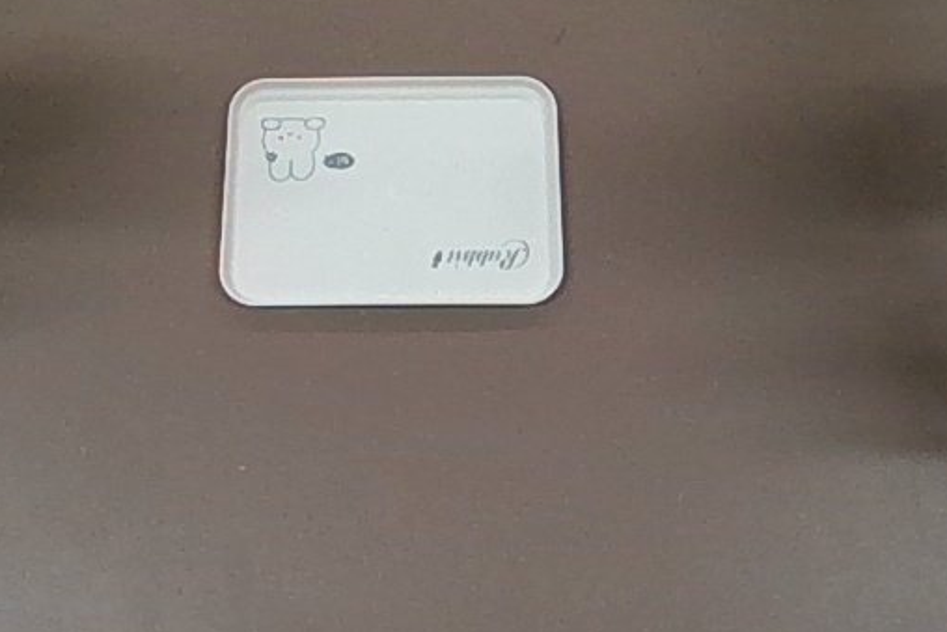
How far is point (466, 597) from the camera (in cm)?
100.3
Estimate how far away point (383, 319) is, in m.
1.089
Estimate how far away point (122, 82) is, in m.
1.171
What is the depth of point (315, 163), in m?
1.137
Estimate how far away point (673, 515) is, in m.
1.025
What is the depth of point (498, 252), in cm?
110.2
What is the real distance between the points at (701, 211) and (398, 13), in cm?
34.5
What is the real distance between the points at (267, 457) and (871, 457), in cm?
51.1
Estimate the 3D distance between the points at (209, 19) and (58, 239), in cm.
25.7
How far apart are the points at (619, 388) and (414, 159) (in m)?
0.277
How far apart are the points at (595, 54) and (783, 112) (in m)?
0.183
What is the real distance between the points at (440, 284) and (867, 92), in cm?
44.1
